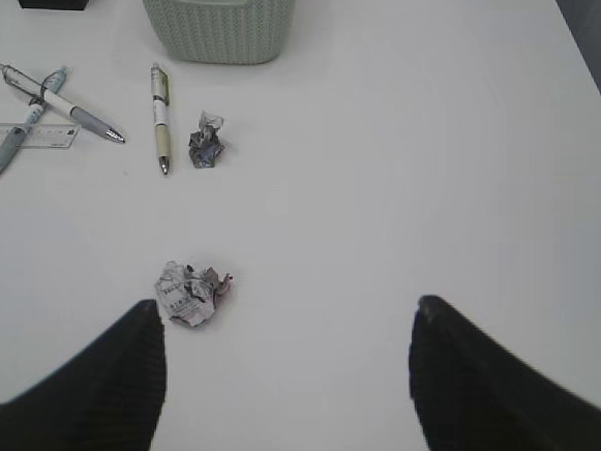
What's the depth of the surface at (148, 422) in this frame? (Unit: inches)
4.2in.

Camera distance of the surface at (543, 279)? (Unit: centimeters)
38.7cm.

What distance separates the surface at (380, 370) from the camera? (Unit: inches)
13.5in.

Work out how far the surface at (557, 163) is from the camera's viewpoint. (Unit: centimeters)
45.4cm.

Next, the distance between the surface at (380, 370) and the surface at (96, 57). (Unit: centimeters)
41.7cm.

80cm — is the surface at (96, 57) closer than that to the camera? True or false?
True.

